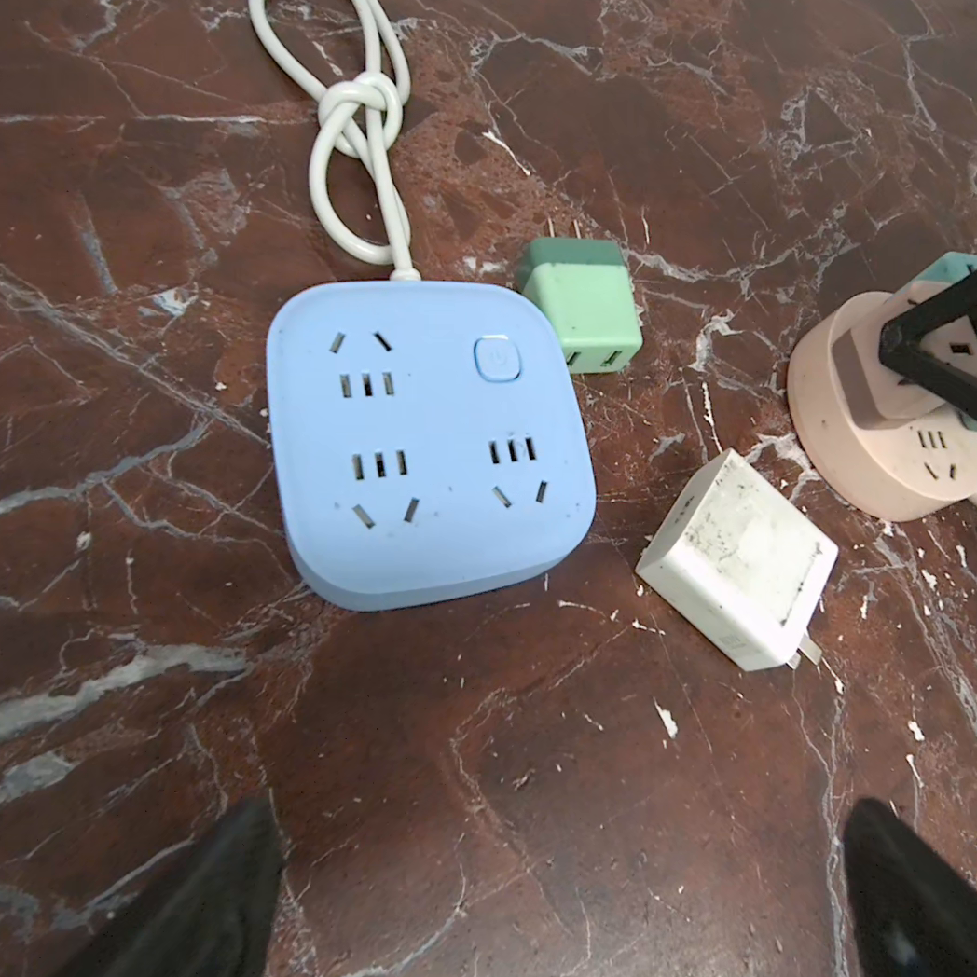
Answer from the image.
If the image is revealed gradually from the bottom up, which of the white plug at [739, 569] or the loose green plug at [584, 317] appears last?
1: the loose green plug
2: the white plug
1: the loose green plug

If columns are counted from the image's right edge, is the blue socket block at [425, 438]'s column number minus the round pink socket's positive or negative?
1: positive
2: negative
1: positive

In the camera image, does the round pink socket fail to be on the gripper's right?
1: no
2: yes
1: no

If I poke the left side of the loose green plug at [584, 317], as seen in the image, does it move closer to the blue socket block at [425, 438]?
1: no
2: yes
1: no

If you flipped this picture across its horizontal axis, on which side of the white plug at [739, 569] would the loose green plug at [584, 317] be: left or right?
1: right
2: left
2: left

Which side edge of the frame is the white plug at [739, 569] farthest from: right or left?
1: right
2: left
2: left

